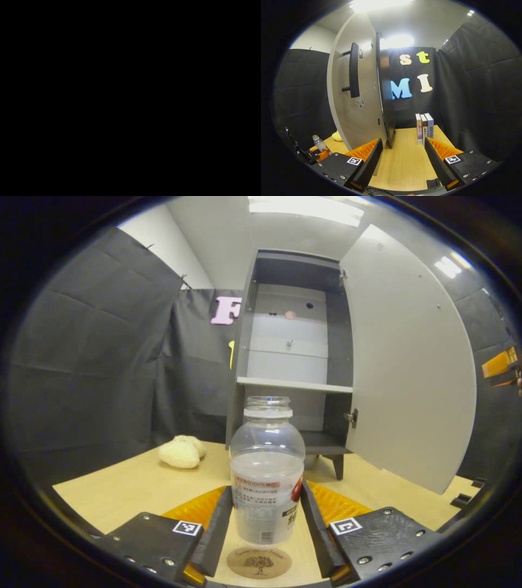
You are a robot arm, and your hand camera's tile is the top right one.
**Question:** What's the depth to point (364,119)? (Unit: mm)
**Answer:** Point (364,119) sits about 234 mm away.

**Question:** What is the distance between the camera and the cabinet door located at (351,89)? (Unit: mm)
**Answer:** The cabinet door located at (351,89) sits about 141 mm away.

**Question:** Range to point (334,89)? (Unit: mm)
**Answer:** It's about 126 mm away.

